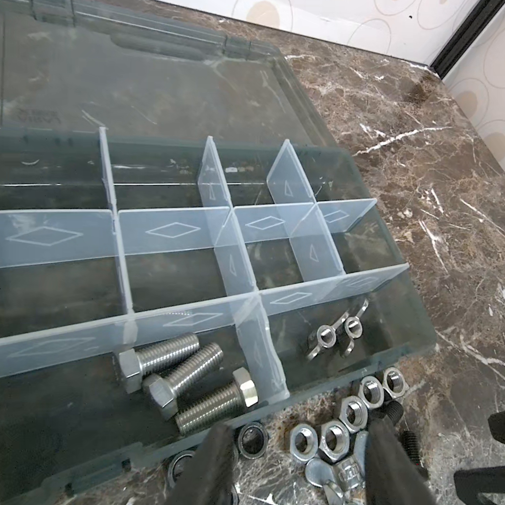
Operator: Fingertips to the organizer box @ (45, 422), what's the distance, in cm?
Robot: 17.0 centimetres.
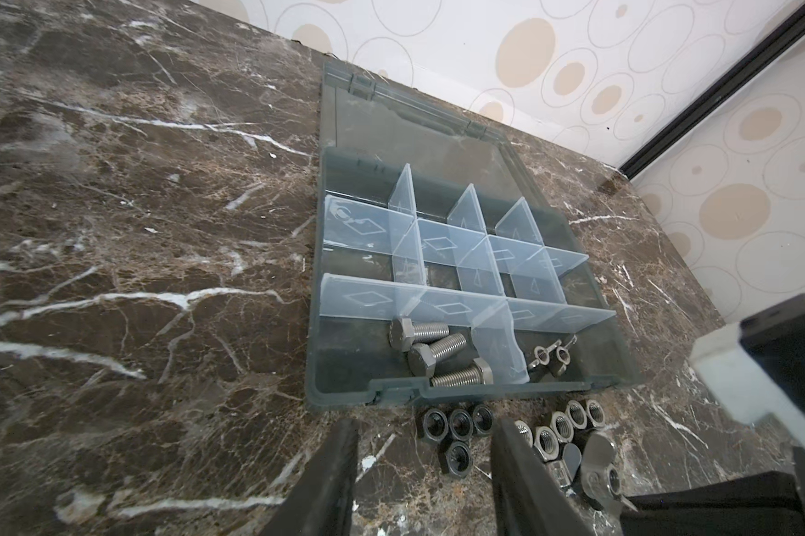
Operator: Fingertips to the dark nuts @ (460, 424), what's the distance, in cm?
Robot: 16.5 centimetres.
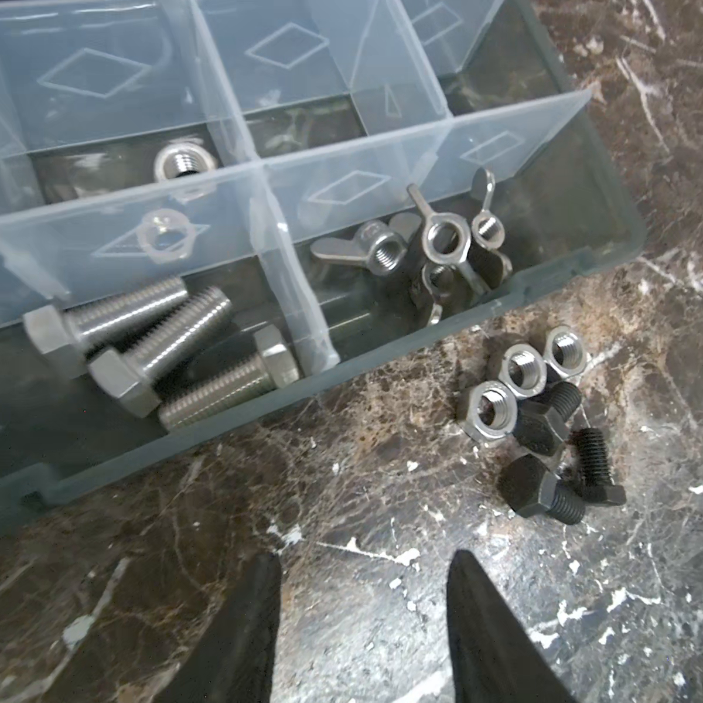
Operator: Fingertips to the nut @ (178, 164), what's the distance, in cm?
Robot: 16.0 centimetres.
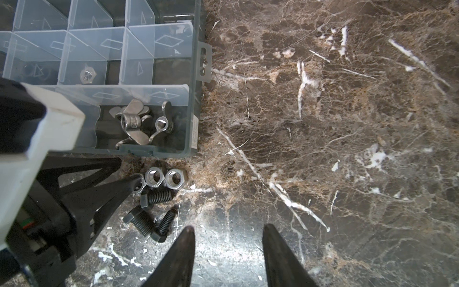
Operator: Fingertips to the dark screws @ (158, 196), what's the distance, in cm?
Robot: 13.0 centimetres.
